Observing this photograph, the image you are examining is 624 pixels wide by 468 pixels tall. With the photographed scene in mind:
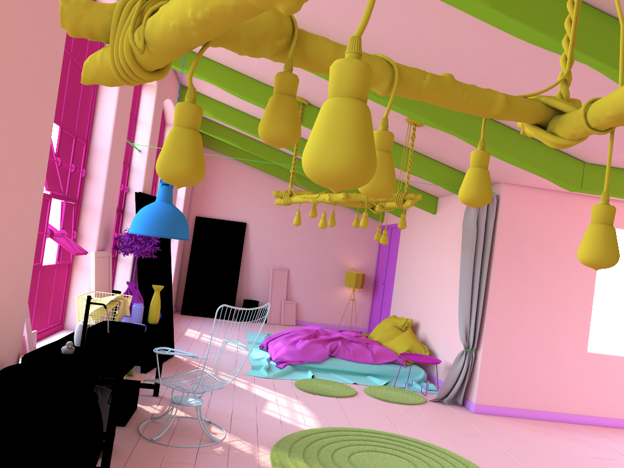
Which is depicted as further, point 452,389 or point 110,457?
point 452,389

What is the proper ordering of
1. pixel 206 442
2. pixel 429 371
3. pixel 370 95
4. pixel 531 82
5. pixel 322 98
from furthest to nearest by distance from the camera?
pixel 429 371
pixel 322 98
pixel 370 95
pixel 206 442
pixel 531 82

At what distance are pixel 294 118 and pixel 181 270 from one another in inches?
450

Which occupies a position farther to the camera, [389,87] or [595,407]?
[595,407]

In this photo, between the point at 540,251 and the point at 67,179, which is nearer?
the point at 67,179

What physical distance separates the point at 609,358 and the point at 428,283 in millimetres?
2940

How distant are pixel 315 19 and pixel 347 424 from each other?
155 inches

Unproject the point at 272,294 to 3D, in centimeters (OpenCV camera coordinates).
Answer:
(-89, 124, 1229)

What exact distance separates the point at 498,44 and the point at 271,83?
3488mm

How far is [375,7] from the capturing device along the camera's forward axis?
394 cm

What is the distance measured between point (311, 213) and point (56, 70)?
375cm

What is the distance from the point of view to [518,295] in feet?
22.5

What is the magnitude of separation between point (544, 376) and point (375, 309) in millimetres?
5698

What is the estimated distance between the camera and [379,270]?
41.0 feet

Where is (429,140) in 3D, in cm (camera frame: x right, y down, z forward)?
(140, -118, 640)

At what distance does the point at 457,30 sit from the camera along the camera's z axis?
12.5 ft

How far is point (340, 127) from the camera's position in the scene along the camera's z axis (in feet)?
2.27

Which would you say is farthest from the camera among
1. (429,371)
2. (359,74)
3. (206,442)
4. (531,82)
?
(429,371)

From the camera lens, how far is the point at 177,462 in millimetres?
4146

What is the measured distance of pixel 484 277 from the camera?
6841 mm

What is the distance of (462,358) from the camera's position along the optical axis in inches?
274

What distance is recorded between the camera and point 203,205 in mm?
12332

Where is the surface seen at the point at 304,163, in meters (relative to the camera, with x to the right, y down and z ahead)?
(-0.01, -0.10, 0.71)
